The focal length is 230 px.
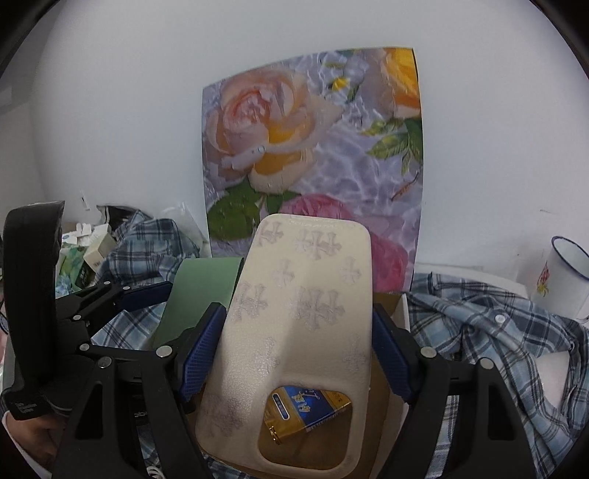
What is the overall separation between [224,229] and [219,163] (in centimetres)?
9.7

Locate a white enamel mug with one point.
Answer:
(563, 284)

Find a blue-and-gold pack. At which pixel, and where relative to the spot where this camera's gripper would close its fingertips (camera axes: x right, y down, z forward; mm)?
[309, 405], offset (11, 86, 13)

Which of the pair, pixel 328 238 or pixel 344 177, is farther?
pixel 344 177

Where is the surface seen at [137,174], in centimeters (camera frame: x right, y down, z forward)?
(-36.9, -17.1, 42.1)

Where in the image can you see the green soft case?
(203, 291)

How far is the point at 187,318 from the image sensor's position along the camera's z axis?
0.162 metres

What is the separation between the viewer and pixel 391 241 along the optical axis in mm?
227

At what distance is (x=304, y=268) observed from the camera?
12.0cm

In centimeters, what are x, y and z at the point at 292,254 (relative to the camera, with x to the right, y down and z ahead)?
(-0.1, 0.4, 12.6)

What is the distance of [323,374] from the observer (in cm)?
8.8

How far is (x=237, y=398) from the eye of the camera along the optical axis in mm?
80

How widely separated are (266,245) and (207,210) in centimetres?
23.2

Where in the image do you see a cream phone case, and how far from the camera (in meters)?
(302, 317), 0.104 meters

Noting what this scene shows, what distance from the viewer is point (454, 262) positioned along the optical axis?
280mm

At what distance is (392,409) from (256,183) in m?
0.281

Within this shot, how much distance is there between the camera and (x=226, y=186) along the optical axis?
0.973ft

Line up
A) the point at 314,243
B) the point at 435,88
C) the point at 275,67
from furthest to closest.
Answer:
the point at 275,67 → the point at 435,88 → the point at 314,243

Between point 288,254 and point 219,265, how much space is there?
8.7cm

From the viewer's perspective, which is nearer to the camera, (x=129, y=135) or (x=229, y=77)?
(x=229, y=77)

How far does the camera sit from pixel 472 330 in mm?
152
